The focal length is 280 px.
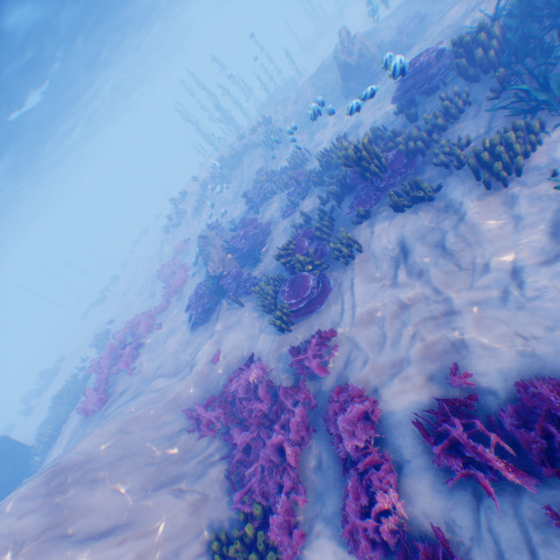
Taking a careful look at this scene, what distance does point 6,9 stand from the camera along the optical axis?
37.6ft

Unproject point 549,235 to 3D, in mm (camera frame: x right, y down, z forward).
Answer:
(5030, -826, 5234)

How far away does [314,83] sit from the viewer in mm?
18078

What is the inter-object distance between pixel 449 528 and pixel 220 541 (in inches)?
152

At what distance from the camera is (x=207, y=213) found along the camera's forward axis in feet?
74.5

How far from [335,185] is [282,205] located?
154 inches

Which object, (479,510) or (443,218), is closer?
(479,510)

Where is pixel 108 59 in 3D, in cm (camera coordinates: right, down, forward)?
(-1481, -1904, 2412)

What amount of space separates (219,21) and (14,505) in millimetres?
82627

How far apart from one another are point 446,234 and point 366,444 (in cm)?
494

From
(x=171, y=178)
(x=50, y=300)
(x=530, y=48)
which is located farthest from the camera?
(x=171, y=178)

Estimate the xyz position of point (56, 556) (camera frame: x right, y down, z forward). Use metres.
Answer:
(-3.87, 4.79, 4.84)

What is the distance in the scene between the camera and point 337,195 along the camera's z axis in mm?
9969

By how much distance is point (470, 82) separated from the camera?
25.3 ft

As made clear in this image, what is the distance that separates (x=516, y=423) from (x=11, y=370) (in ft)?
273

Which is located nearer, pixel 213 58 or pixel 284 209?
pixel 284 209

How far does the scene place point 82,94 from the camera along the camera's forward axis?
82.5 feet

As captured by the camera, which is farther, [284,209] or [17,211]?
[17,211]

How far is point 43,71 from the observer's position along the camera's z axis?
17031mm

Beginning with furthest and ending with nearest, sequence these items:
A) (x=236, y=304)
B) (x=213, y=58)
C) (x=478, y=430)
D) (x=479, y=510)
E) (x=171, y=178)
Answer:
(x=171, y=178)
(x=213, y=58)
(x=236, y=304)
(x=478, y=430)
(x=479, y=510)

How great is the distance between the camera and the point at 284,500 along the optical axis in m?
5.21

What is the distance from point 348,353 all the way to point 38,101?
26293 millimetres

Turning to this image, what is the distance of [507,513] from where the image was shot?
357cm
